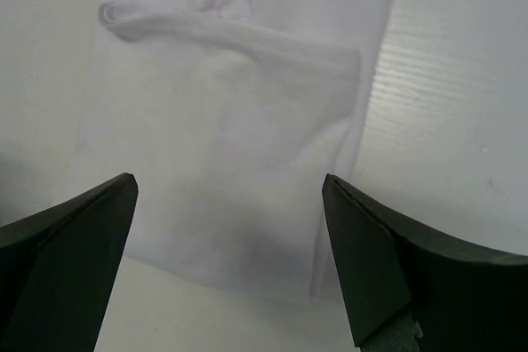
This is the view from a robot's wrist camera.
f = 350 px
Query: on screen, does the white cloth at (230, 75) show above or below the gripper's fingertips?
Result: In the photo, the white cloth at (230, 75) is above the gripper's fingertips.
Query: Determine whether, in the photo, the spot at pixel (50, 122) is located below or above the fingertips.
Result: The spot at pixel (50, 122) appears above the fingertips in the photo.
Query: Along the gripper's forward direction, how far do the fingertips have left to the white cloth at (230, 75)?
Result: 11.9 cm in the pointing direction.
